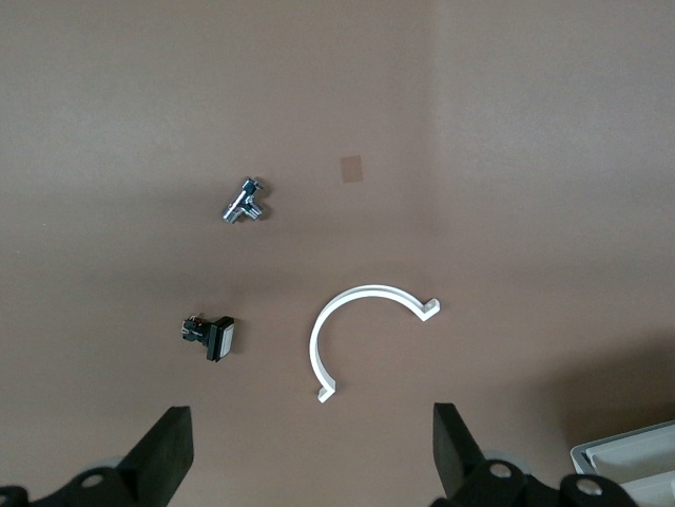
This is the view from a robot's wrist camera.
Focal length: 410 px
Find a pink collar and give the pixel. I can't see the pink collar here.
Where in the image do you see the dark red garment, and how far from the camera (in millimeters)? No dark red garment in view, so I can't say.
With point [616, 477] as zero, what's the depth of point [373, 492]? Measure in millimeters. 78 millimeters behind.
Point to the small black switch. [211, 335]
